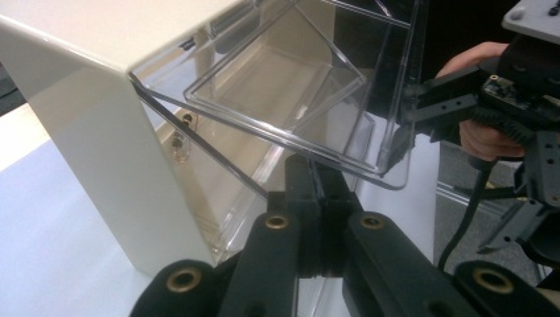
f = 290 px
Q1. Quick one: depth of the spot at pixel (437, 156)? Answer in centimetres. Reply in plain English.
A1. Approximately 47.4 centimetres.

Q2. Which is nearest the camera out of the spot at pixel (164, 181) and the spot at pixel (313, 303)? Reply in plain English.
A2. That's the spot at pixel (164, 181).

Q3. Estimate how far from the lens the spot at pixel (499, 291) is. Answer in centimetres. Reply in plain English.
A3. Maybe 5.2 centimetres.

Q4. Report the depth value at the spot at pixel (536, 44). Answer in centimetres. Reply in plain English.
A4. 15.3 centimetres from the camera.

